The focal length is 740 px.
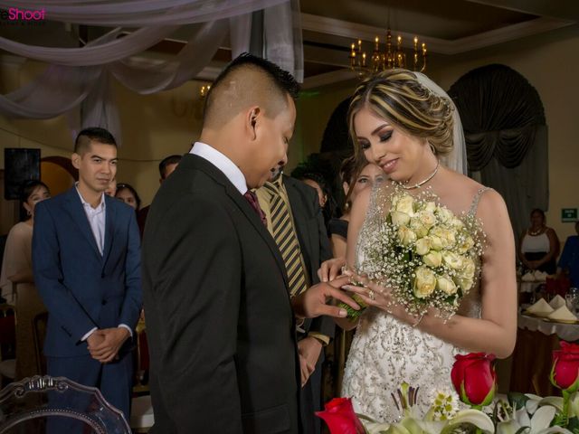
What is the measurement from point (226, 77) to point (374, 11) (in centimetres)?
986

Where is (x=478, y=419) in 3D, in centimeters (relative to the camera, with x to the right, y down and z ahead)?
(30, 32, 116)

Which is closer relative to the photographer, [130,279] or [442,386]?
[442,386]

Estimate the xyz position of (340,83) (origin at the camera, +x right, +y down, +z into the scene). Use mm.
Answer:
(1089, -2844, 15680)

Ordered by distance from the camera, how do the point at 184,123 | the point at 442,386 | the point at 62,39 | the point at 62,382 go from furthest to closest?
the point at 184,123
the point at 62,39
the point at 442,386
the point at 62,382

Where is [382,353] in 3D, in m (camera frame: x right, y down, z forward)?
(0.33, 0.48, 2.58)

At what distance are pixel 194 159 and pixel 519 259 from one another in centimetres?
1073

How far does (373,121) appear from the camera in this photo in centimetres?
248

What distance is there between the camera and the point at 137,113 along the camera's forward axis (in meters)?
14.3

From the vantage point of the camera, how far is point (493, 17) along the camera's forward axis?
11812mm

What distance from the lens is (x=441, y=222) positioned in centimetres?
201

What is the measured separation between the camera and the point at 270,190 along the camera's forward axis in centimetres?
336

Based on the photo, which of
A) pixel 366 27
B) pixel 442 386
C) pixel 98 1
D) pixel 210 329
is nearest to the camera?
pixel 210 329

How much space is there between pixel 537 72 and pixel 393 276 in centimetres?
1122

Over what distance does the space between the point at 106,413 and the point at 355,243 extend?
3.75 ft

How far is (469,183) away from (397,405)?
52.5 inches

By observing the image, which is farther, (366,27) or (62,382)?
(366,27)

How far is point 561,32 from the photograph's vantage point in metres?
11.8

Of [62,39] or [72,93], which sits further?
[62,39]

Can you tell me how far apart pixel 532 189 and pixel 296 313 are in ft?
35.0

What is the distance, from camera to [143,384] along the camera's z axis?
207 inches

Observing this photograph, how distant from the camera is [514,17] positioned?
11.8m

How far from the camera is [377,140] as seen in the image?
2475mm
